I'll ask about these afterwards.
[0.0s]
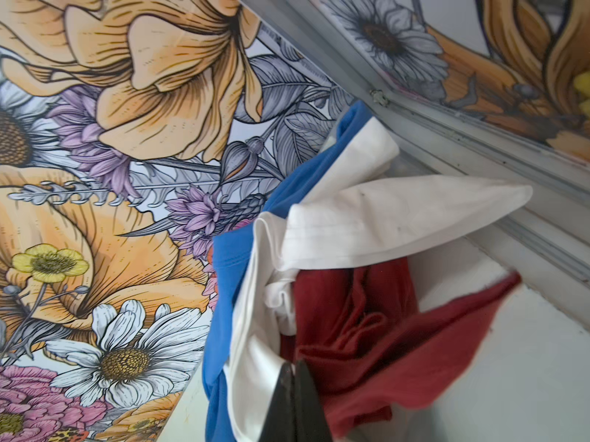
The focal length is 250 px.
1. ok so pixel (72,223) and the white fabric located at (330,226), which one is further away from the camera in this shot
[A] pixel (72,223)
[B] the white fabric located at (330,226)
A
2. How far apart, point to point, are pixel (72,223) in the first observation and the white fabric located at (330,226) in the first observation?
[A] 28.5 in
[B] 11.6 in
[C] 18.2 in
B
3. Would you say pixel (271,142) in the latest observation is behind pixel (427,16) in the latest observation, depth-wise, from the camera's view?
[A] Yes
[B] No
A
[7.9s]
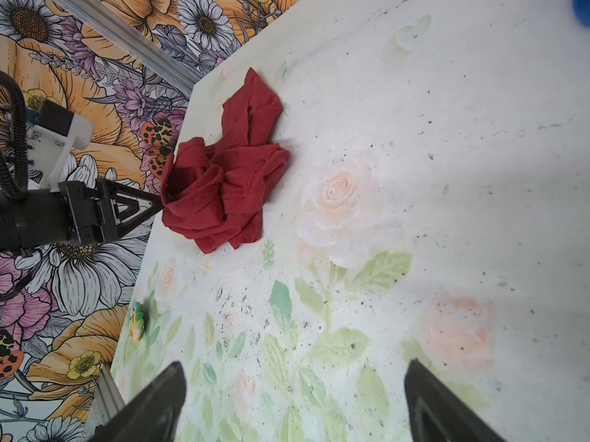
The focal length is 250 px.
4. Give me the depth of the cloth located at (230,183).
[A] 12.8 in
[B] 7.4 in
A
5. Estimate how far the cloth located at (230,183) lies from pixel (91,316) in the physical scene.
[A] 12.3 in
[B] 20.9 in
B
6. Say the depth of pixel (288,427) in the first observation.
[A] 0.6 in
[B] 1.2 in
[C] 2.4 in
C
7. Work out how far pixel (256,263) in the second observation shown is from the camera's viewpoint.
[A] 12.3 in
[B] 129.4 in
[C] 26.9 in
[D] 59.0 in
A
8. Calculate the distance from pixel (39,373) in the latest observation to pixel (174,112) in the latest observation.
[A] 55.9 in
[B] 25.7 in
B
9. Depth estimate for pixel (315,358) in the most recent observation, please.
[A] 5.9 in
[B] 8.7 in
B
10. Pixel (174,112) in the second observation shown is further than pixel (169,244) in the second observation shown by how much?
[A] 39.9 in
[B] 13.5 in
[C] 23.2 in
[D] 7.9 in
D
